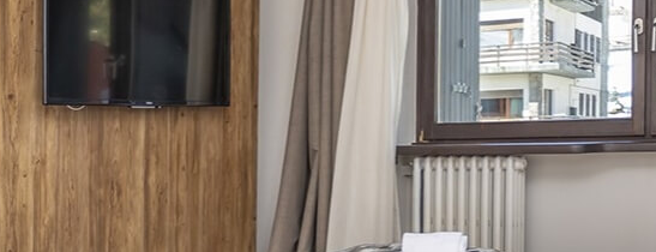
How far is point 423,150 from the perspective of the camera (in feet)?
13.3

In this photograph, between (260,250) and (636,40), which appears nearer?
(636,40)

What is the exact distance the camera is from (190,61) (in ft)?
12.9

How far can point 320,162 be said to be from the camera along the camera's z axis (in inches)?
166

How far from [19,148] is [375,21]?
5.01 ft

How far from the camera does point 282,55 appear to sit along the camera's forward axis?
14.7ft

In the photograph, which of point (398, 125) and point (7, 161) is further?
point (398, 125)

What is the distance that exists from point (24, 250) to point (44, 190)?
0.71 feet

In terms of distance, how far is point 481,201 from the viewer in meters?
3.93

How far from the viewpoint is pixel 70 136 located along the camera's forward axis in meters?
3.54

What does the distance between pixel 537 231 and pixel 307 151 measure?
1040mm

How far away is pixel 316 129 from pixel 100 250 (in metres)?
1.07

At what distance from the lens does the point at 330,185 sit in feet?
13.8

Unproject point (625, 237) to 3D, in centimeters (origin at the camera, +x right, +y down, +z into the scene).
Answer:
(114, 43, 377)

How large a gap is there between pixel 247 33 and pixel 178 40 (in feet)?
1.84

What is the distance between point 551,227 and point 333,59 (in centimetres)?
114

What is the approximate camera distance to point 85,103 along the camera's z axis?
347 cm

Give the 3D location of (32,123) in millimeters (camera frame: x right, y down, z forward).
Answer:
(-991, -8, 3384)

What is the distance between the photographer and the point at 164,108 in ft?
12.9

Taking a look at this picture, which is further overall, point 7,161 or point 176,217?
point 176,217

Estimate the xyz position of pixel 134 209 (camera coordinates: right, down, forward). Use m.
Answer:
(-0.74, 0.32, 3.83)
